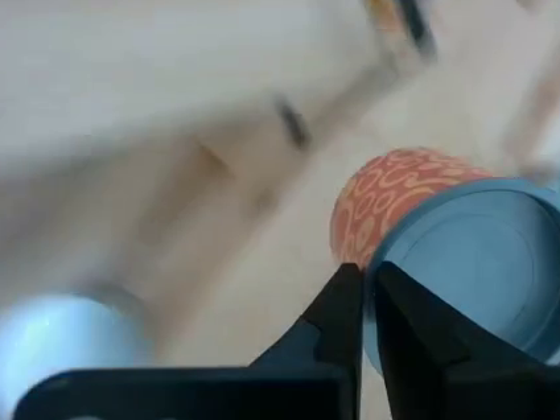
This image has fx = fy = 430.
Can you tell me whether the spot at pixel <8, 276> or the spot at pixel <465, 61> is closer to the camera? The spot at pixel <8, 276>.
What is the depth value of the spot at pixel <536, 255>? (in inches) 4.4 inches.
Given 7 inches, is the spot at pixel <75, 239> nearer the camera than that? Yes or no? No.
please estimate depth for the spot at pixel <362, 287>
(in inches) 3.5 inches.
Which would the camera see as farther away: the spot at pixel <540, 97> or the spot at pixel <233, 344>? The spot at pixel <540, 97>.
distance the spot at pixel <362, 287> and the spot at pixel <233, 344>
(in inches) 9.5 inches.
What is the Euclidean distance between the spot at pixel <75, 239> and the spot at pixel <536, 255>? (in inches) 10.8 inches.
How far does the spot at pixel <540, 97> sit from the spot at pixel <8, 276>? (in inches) 20.1 inches.
